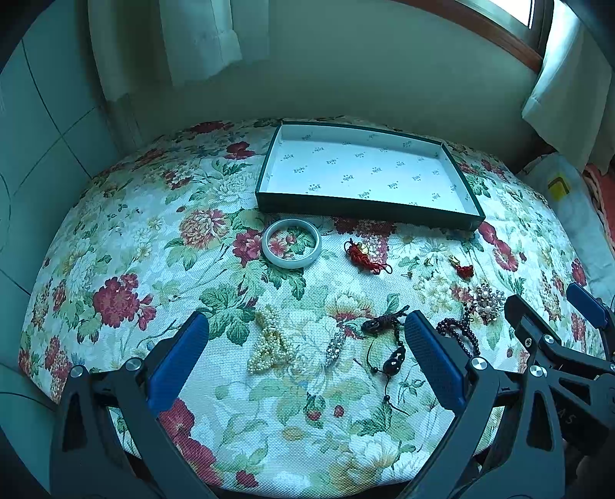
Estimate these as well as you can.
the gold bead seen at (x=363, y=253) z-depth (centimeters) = 27
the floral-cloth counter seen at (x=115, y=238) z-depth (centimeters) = 28
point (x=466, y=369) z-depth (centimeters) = 6
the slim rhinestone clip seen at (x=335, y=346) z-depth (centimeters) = 21
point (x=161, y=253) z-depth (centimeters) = 27
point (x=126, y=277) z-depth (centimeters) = 24
